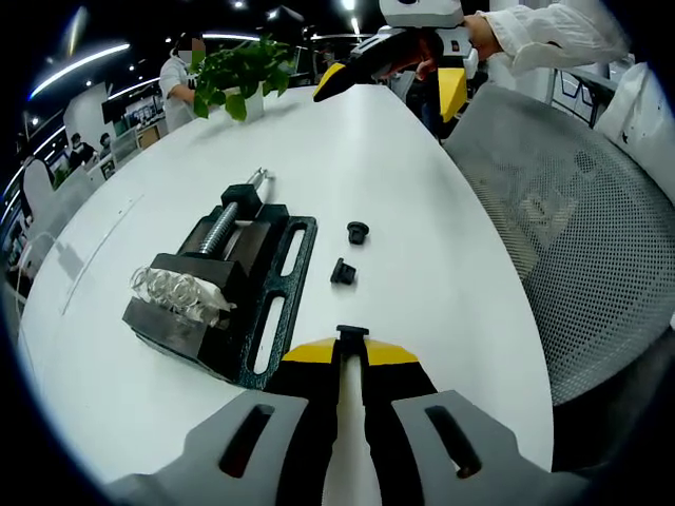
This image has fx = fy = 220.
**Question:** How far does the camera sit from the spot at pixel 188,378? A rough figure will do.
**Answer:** approx. 101 millimeters

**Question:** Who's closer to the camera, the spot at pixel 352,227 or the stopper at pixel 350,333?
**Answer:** the stopper at pixel 350,333

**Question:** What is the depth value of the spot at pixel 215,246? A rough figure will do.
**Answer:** approx. 143 millimeters

